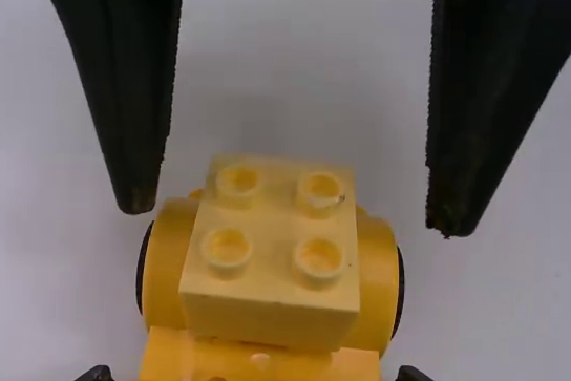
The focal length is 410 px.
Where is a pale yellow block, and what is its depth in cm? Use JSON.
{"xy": [269, 258], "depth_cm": 7.8}
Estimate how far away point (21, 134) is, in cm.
15.4
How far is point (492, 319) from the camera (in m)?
0.117
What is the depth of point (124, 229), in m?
0.131
